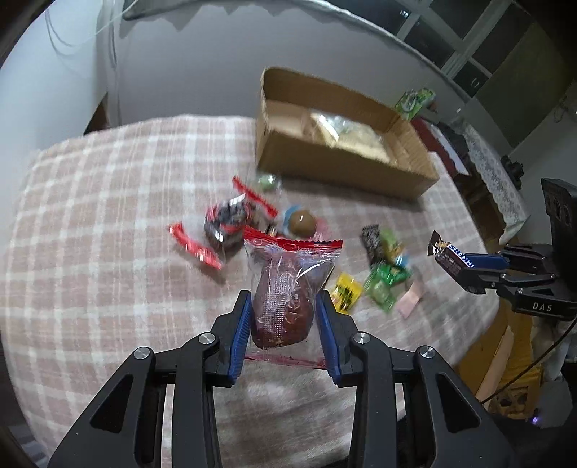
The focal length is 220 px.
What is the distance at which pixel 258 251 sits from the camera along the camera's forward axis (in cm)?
11.4

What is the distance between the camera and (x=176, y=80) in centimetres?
48.4

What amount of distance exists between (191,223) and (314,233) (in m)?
0.119

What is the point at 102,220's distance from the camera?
16.1cm

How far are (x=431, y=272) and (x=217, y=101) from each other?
0.747 m

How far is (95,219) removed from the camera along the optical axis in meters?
0.159

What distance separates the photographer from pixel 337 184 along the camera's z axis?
264 millimetres

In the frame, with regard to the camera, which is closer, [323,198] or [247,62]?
[323,198]

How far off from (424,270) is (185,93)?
76.5 centimetres

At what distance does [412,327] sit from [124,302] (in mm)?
295

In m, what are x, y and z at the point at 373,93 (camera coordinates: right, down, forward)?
(0.358, -0.589, 0.702)

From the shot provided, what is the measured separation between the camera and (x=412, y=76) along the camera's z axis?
611 mm

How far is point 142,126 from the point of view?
0.214 metres

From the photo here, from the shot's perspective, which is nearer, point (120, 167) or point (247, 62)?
point (120, 167)

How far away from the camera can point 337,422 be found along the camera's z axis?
5.81 inches

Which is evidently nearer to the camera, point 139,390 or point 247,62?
point 139,390

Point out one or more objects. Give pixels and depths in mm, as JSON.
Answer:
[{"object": "bagged cake", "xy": [285, 292], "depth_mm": 107}]

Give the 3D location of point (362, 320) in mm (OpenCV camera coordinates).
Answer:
(78, 80, 200)
